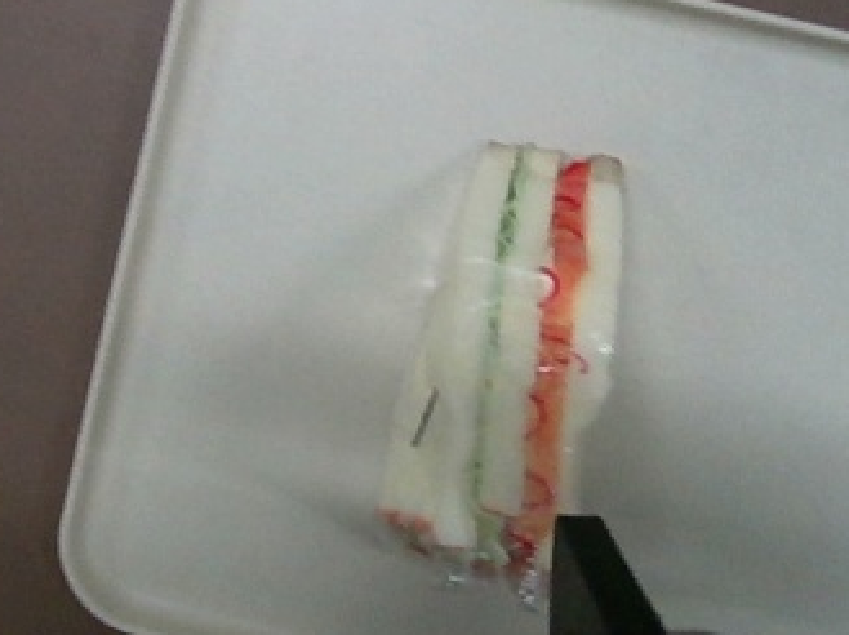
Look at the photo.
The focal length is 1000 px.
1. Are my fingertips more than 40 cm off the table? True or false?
False.
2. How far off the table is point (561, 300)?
Approximately 4.7 cm.
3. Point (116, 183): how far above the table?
Approximately 0.0 cm.
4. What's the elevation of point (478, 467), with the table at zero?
Approximately 7.9 cm.
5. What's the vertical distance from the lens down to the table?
Approximately 35.4 cm.
